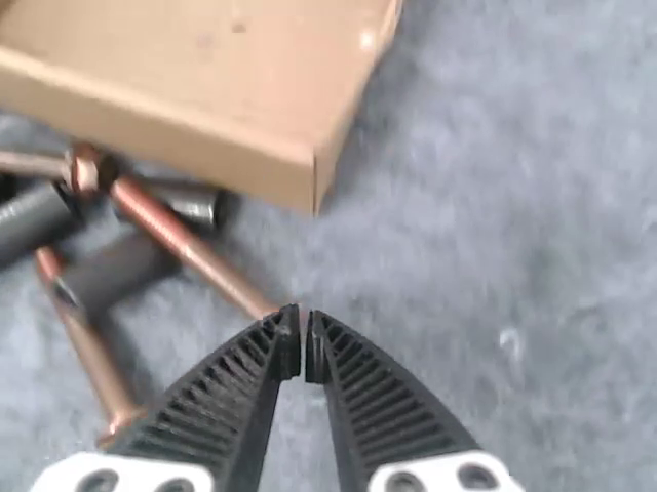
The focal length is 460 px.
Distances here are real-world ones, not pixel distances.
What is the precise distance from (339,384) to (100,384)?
0.09m

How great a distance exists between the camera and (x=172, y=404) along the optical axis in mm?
89

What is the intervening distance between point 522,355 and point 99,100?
6.23 inches

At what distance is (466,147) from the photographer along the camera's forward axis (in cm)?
18.6

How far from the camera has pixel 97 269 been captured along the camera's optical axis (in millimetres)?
141

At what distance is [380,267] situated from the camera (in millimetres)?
168

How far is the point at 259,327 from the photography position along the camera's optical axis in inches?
4.53

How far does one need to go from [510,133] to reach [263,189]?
4.05 inches

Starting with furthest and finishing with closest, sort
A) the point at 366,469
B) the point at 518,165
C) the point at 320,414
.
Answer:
1. the point at 518,165
2. the point at 320,414
3. the point at 366,469

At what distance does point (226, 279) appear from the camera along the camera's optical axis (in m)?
0.14

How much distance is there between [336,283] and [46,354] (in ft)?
0.32

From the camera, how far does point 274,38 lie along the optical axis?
19.7cm

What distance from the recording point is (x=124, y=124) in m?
0.15

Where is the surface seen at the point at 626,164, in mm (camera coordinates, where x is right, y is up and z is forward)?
(115, 33, 186)

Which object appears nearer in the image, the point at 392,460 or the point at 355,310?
the point at 392,460

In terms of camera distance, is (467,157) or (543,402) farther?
(467,157)

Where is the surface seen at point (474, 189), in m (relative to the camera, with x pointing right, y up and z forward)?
(0.052, 0.022, 0.180)
